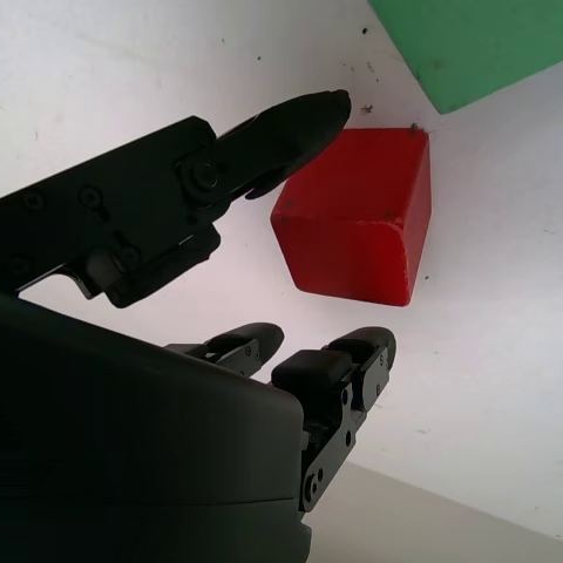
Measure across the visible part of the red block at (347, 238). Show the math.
Real size ≈ 6.6 cm
Opposite edges: (338, 297), (364, 129)
Size in the image = √((364 - 338)² + (297 - 129)²) = 170 px
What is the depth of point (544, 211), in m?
0.177
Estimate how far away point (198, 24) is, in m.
0.170
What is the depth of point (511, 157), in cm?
16.5
